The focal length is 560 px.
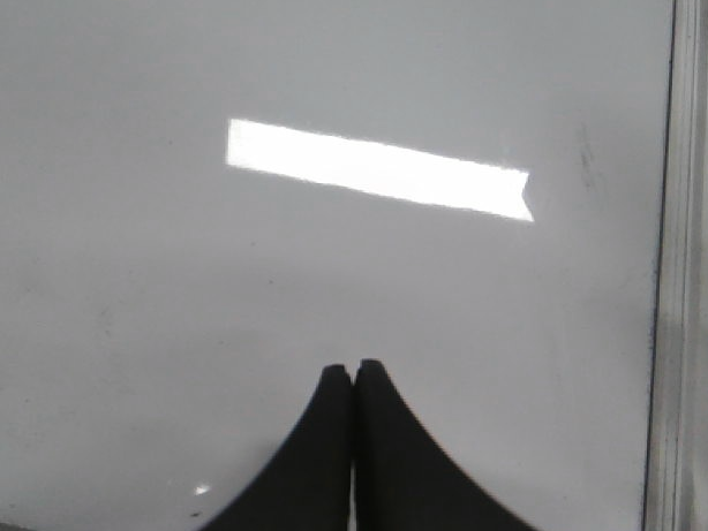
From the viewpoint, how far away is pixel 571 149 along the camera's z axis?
195 mm

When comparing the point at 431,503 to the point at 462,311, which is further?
the point at 462,311

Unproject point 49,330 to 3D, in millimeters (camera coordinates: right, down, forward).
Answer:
(-86, 18, 161)

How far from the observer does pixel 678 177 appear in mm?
197

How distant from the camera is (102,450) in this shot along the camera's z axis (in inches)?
6.17

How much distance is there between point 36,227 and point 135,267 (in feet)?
0.102

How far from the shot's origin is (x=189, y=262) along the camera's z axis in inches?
6.65

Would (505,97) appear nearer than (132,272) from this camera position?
No

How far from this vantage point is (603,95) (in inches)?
7.94

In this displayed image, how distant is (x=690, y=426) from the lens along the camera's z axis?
0.175 meters

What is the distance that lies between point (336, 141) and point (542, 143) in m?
0.071

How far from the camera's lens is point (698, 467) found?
17.2cm

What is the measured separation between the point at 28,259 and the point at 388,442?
0.131 meters

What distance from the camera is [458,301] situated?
0.580ft

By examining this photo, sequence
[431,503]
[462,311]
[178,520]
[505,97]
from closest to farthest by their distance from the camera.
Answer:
[431,503]
[178,520]
[462,311]
[505,97]

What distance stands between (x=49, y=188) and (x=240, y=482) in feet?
0.337

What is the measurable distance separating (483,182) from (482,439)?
0.268ft

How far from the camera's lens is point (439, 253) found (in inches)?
7.09

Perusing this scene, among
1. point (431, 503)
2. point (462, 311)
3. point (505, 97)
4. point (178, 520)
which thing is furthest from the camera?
point (505, 97)

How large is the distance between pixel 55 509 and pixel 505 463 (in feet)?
0.408

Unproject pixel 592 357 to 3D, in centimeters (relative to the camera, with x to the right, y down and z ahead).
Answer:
(7.4, 2.9, 17.8)

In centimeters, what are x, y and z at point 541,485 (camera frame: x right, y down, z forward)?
(5.5, 6.5, 16.8)

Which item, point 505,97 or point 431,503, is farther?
point 505,97
